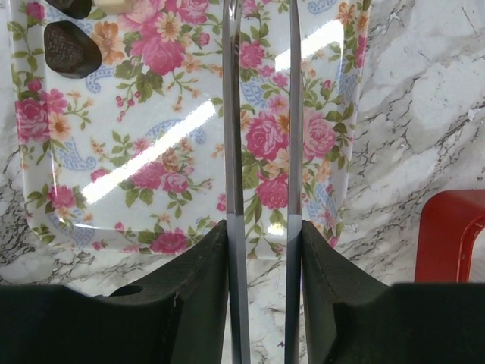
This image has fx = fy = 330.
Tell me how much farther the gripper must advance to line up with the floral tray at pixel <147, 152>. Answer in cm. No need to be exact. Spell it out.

Eight centimetres.

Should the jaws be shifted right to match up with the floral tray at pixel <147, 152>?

No.

